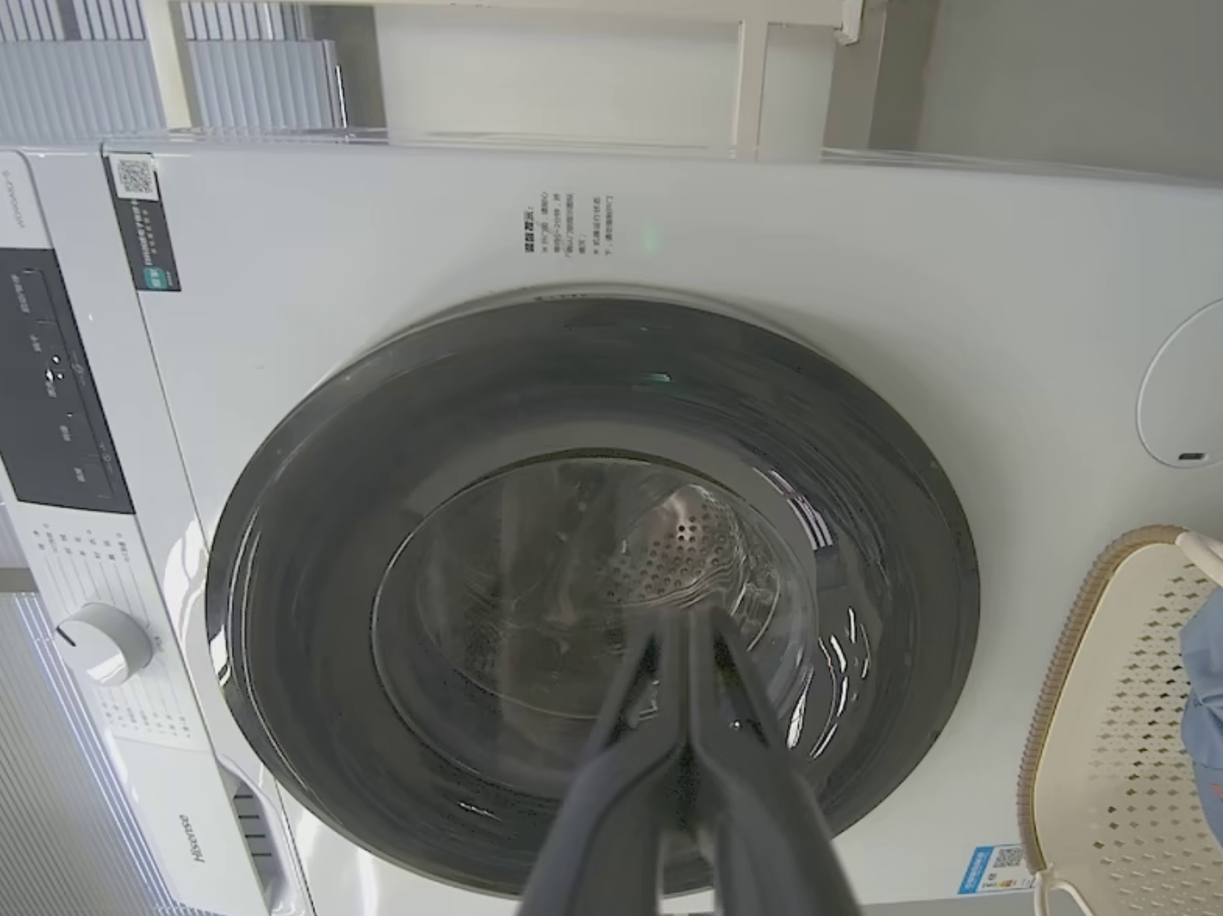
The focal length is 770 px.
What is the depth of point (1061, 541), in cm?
49.4
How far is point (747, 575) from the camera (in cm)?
52.9
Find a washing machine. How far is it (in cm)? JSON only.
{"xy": [432, 402], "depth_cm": 37.0}
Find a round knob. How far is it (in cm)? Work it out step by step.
Location: (98, 636)
Endpoints: (74, 614), (132, 672)
Apparent span = sqrt((132 - 74)^2 + (672 - 614)^2) = 82 px
Physical span ≈ 5.1 cm
Distance = focal length * physical span / apparent span = 770 * 5.1 / 82 = 47.9 cm
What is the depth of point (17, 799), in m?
1.855
